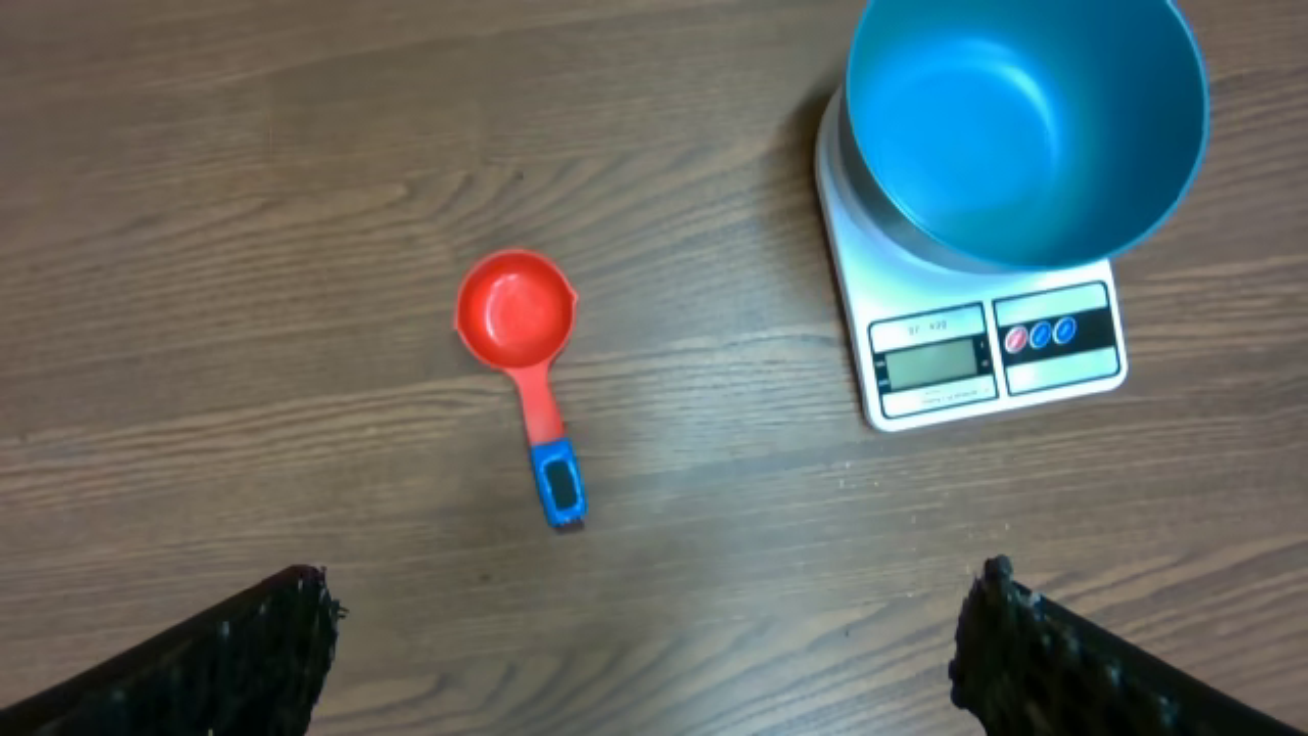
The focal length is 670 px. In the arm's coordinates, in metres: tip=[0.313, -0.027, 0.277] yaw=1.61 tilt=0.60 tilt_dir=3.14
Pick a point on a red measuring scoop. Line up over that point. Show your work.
Red measuring scoop: at (518, 317)
Where the gripper would land: (638, 501)
Gap right in the image ≈ -0.071 m
Gap up in the image ≈ 0.103 m
Image right, in the arm's axes = (cos(yaw), sin(yaw)) = (cos(1.61), sin(1.61)) = (-0.039, 0.999)
Image up, in the arm's axes = (-sin(yaw), cos(yaw)) = (-0.999, -0.039)
Move = gap right · image right + gap up · image up = -0.071 · (-0.039, 0.999) + 0.103 · (-0.999, -0.039) = (-0.100, -0.075) m
Goal = tip + move = (0.313, -0.027) + (-0.100, -0.075) = (0.213, -0.102) m
Distance to move = √((-0.100)² + (-0.075)²) = 0.125 m
Already lined up (within 0.02 m)? 0.125 ≥ 0.02, so no
